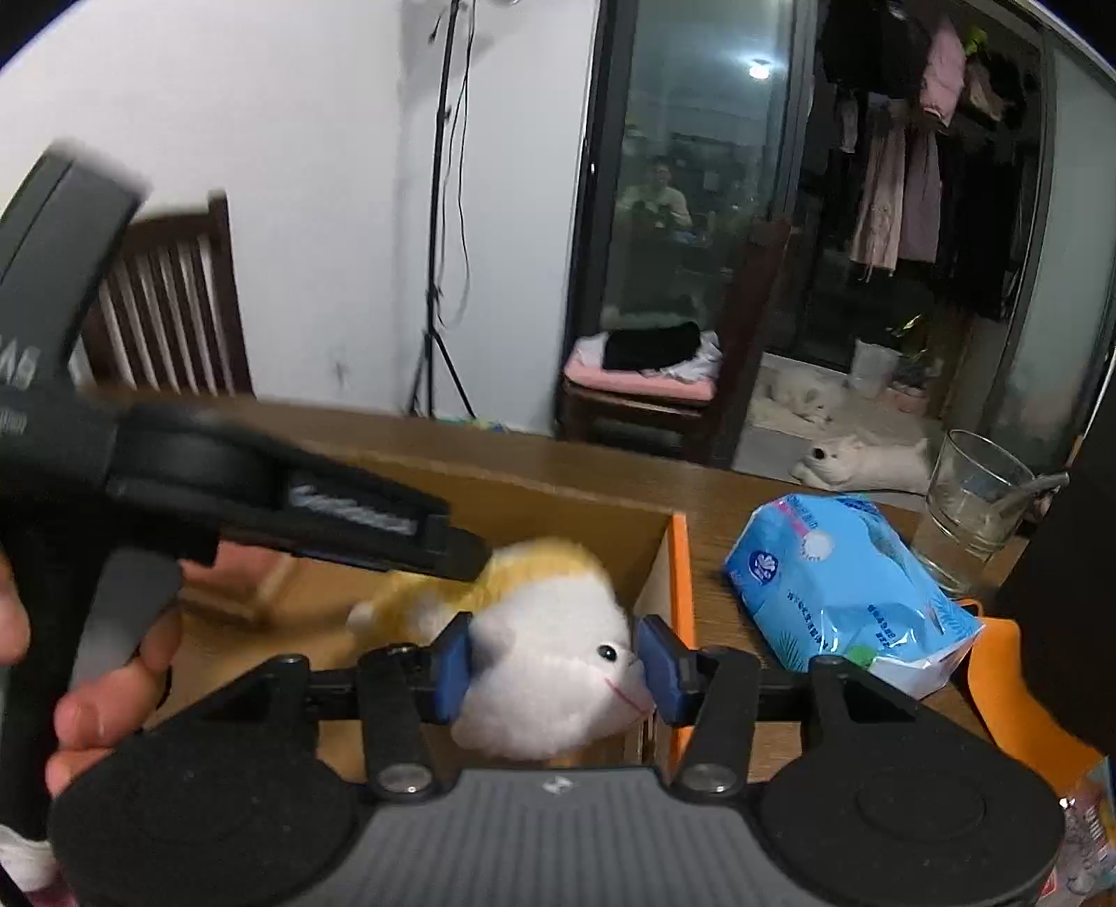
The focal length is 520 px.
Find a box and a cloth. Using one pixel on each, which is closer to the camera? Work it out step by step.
Box: at (641, 546), depth ≈ 24.3 cm
Cloth: at (656, 347), depth ≈ 134.2 cm
Compare the depths: 24.3 < 134.2
Closer to the camera: box
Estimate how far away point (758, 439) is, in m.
2.132
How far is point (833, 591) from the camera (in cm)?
22.3
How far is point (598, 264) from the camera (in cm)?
153.5
